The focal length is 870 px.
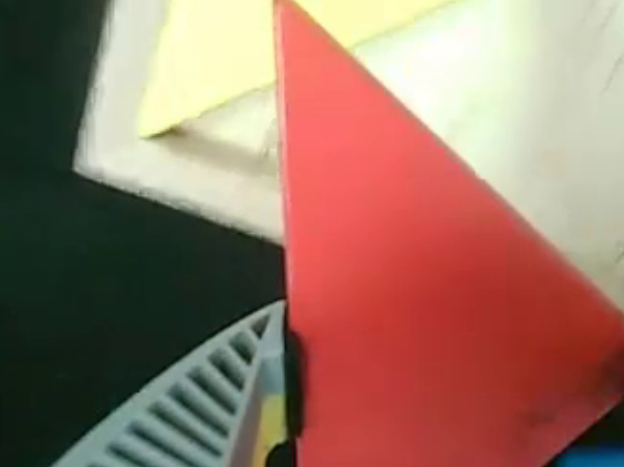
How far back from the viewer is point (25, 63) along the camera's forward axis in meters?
0.170

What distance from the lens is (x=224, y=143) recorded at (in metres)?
0.171

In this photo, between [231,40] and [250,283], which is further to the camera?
[250,283]

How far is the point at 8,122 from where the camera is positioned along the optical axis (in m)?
0.177

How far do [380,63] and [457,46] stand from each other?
0.047 feet

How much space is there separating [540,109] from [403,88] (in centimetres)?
2.6

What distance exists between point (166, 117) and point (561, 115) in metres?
0.076

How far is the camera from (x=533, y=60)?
15.6 cm

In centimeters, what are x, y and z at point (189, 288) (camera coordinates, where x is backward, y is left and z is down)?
(-19.2, 2.7, 1.2)

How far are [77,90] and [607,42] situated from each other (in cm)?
10.1

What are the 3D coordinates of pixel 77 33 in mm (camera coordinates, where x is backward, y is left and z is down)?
(-165, 44, -38)

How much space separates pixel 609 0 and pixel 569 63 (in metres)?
0.013

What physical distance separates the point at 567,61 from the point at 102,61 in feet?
0.286

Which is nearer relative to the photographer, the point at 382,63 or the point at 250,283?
the point at 382,63

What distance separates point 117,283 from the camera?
193mm

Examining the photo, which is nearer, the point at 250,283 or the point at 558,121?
the point at 558,121

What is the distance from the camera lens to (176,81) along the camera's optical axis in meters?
0.166

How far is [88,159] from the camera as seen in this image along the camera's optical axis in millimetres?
177

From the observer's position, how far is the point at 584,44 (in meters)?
0.154

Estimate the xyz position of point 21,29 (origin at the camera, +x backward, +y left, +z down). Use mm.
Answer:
(-167, 55, -39)

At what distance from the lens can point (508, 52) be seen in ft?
0.511
